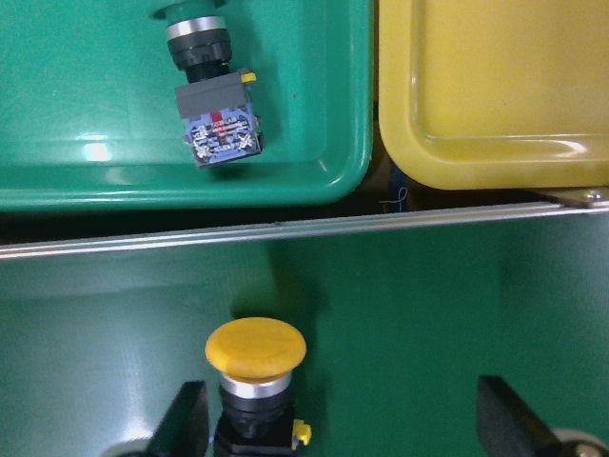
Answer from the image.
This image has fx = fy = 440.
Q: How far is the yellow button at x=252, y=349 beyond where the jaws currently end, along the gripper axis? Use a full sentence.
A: Projected onto the approach axis, the distance from the fingertips to the yellow button at x=252, y=349 comes to 8 mm.
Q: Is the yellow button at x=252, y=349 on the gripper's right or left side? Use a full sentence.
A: For alignment with the yellow button at x=252, y=349, the direction of travel is left.
